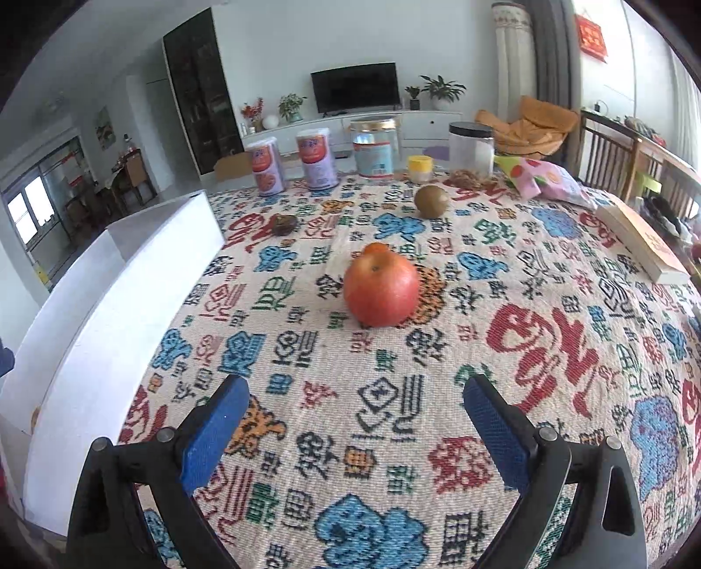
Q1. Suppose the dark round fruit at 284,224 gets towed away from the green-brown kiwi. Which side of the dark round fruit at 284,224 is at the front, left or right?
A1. left

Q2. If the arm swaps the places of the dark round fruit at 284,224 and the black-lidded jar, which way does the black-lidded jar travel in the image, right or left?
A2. left

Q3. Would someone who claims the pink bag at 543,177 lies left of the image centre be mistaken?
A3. yes

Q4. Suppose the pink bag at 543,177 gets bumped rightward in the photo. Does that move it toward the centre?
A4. no

